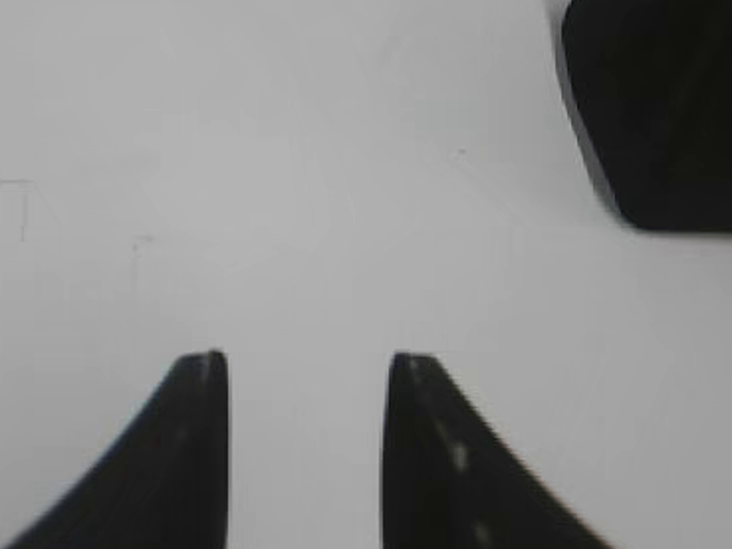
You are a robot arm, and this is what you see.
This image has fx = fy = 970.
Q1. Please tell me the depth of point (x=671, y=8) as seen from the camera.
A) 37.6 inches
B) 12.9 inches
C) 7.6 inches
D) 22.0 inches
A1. B

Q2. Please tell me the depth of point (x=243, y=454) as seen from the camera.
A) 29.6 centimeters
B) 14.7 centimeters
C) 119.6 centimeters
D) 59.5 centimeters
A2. A

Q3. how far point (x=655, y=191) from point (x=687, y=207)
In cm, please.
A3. 1.3 centimeters.

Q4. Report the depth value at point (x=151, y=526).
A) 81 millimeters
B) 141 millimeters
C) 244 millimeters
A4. A

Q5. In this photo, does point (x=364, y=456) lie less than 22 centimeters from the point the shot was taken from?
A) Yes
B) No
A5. B

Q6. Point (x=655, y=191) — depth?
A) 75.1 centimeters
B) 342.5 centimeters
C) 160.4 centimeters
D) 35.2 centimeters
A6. D

